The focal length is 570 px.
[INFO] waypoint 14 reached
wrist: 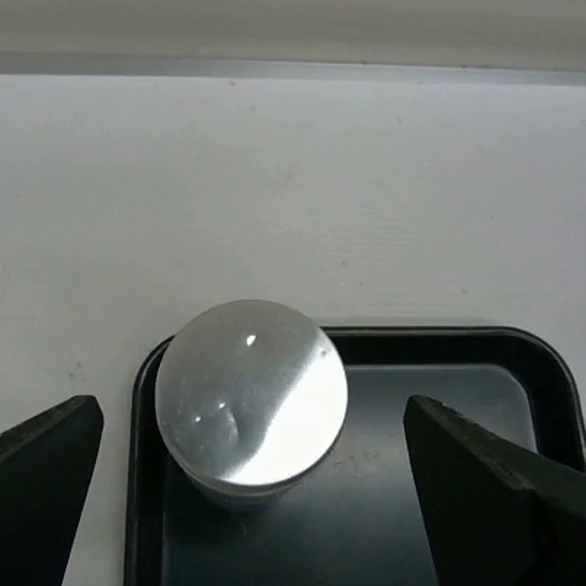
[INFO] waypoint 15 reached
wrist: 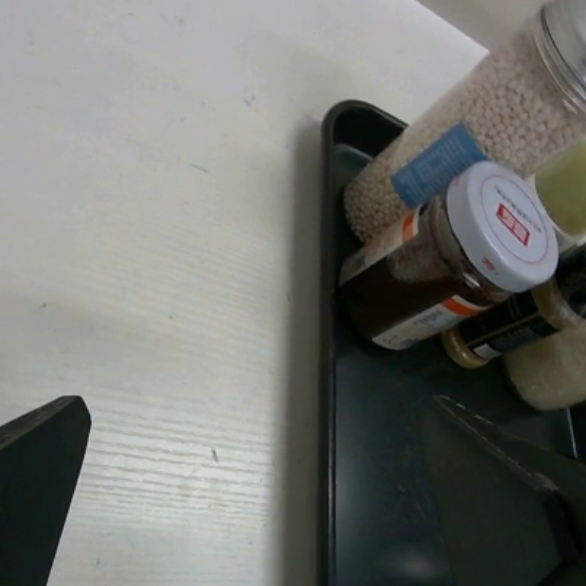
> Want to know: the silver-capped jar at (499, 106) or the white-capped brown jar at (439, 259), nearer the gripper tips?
the white-capped brown jar
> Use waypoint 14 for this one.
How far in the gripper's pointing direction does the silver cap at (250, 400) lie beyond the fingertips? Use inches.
roughly 0.4 in
